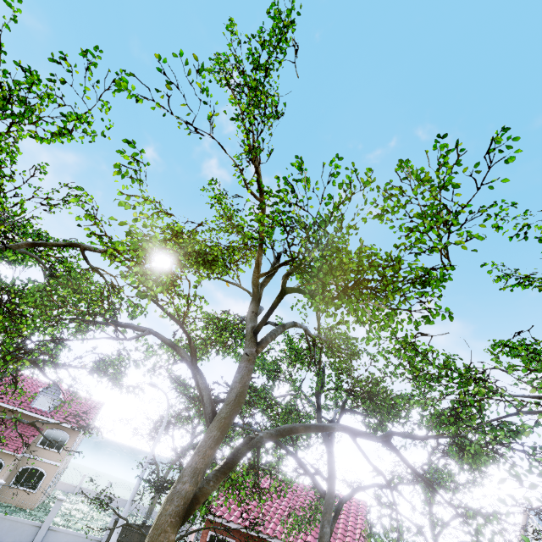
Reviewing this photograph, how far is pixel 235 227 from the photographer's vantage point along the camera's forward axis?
10047 mm

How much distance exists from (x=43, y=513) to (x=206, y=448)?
30184 mm

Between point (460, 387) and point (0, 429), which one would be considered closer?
point (460, 387)

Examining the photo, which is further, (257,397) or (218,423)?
(257,397)

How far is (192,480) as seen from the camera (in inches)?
191

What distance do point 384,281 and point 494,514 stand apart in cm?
611

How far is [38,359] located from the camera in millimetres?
11047

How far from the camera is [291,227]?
24.1 feet

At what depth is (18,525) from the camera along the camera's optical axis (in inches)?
639

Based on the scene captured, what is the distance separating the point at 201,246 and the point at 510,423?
10.2 metres

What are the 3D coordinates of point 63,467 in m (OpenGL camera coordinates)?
(-21.83, -20.58, -28.45)

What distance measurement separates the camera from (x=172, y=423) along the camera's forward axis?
40.1 metres

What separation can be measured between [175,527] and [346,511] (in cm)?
2083

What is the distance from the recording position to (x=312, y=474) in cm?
1268

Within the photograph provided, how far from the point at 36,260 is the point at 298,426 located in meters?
11.8

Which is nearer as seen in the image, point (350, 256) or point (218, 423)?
point (218, 423)

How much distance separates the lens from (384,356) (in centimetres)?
955

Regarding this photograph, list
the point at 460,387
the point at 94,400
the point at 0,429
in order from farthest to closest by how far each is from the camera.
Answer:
the point at 94,400, the point at 0,429, the point at 460,387

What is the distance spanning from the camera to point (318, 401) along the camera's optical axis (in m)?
15.0

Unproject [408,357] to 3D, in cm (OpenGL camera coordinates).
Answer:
(411, -259, -809)

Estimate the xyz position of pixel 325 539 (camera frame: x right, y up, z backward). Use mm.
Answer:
(2167, -10632, -10750)

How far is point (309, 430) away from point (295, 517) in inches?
517

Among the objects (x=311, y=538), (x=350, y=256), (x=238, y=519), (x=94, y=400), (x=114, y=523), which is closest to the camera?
(x=350, y=256)
